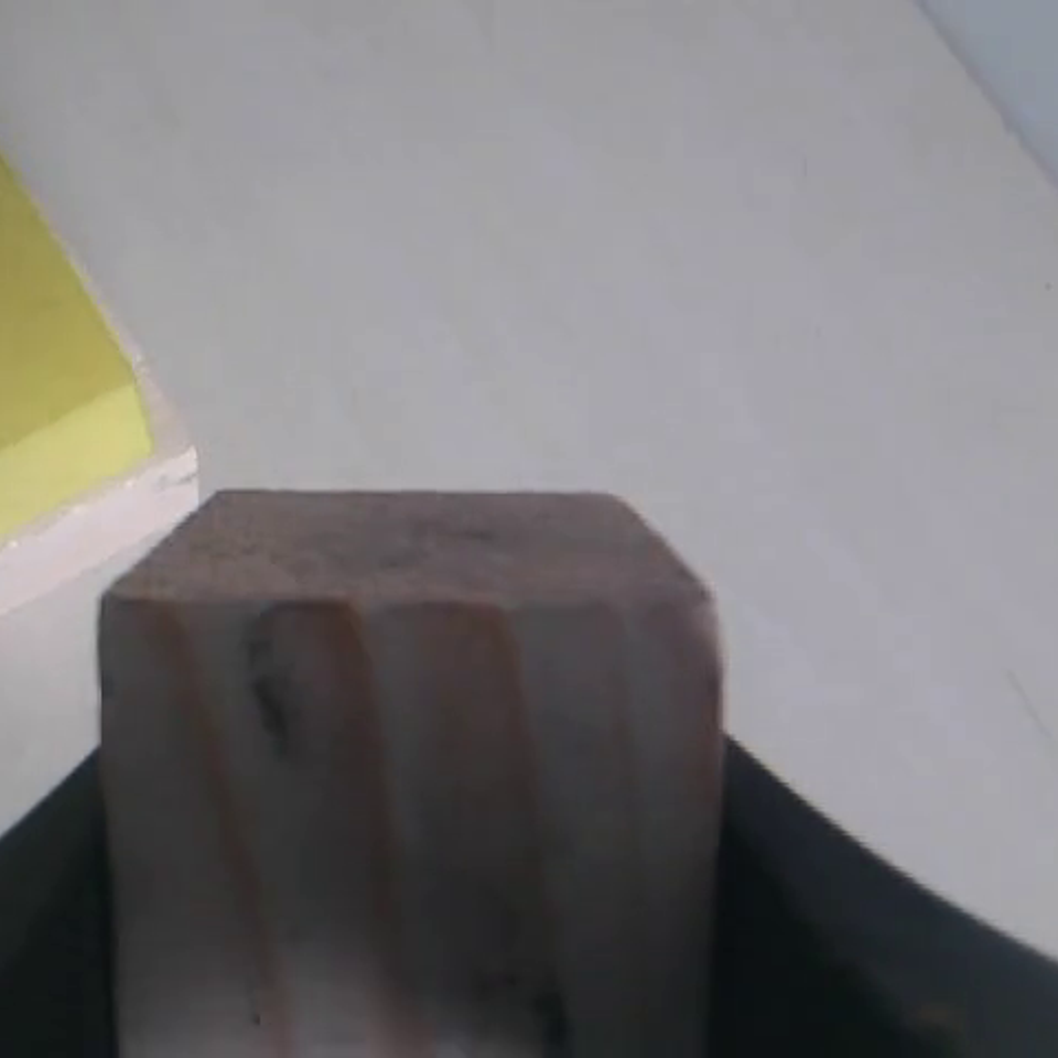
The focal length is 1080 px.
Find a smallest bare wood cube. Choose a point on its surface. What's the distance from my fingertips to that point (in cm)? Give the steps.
Where the fingertips would meet: at (412, 790), depth ≈ 12.0 cm
Smallest bare wood cube: at (413, 739), depth ≈ 8.0 cm
Ahead = object depth - fingertip depth = 8.0 - 12.0 = -4.0 cm
Right of the fingertips ≈ 0.0 cm
Down from the fingertips ≈ -1.5 cm
Straight-line distance = sqrt(ahead^2 + right^2 + down^2) = sqrt((-4.0)^2 + 0.0^2 + (-1.5)^2) = 4.3 cm
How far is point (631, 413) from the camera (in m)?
0.381
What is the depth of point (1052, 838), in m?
0.373
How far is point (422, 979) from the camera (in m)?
0.080
